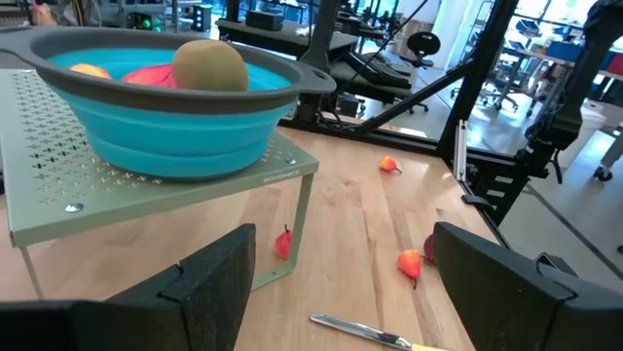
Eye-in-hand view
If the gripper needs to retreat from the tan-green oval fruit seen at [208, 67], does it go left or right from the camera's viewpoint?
Right
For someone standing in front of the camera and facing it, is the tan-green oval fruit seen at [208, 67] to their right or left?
Right
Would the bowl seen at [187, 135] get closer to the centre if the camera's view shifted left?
Yes
